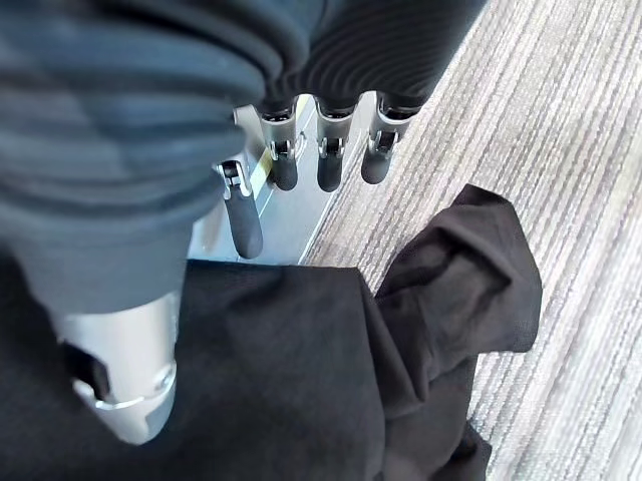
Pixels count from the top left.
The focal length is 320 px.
Input: What's the camera depth reading for pixel (117, 356)?
a: 2.7 inches b: 5.7 inches
Output: a: 2.7 inches
Input: What's the camera depth reading for pixel (119, 73)?
a: 2.9 inches b: 0.9 inches c: 1.7 inches
Output: c: 1.7 inches
Input: What's the camera depth reading for pixel (95, 387)?
a: 5.0 inches b: 8.6 inches c: 2.9 inches
Output: c: 2.9 inches
Input: What's the camera depth reading for pixel (423, 435)?
a: 2.6 inches b: 7.7 inches c: 4.5 inches
Output: b: 7.7 inches
Input: What's the camera depth reading for pixel (430, 212)?
a: 3.2 inches b: 18.3 inches c: 10.2 inches d: 5.7 inches
Output: c: 10.2 inches
Input: What's the camera depth reading for pixel (324, 82)?
a: 3.2 inches b: 6.5 inches
Output: a: 3.2 inches
Input: I need to know: is pixel (530, 97) over 21 inches from the camera?
a: Yes b: No
Output: b: No
Input: How far is pixel (117, 356) to pixel (95, 387)?
Output: 0.5 inches
